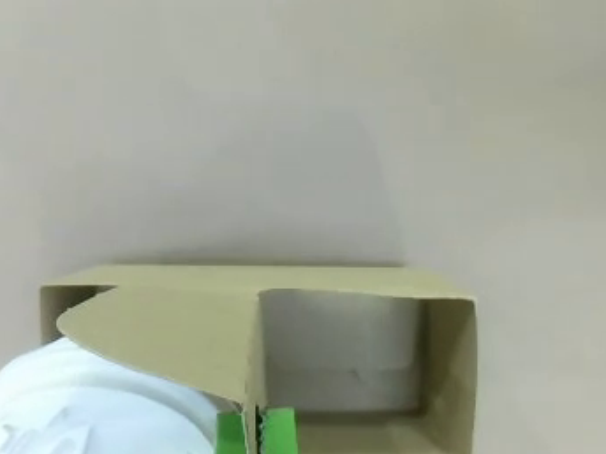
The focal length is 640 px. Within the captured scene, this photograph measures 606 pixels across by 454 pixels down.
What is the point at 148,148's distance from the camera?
35.9 centimetres

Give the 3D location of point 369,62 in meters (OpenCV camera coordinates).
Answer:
(0.040, -0.097, 0.367)

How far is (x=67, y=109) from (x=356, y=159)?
0.172 meters

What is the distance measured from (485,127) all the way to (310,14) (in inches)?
4.83

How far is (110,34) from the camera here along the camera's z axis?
0.355 meters

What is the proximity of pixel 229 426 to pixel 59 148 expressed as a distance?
10.48 inches

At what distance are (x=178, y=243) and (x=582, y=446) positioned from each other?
11.70 inches

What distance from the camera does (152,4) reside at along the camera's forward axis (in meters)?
0.356

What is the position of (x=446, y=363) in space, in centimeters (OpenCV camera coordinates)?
(8.0, 7.4, 34.2)

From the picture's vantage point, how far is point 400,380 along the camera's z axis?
0.371m

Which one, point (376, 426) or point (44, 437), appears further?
point (376, 426)

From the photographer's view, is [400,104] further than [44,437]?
Yes

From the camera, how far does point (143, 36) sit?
1.169 feet

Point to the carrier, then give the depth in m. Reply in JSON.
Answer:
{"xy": [360, 314], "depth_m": 0.367}

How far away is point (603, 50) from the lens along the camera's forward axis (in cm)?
37.8

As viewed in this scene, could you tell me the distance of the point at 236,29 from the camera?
1.182 feet

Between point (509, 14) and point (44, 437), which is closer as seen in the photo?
point (44, 437)

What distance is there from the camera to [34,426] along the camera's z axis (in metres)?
0.163
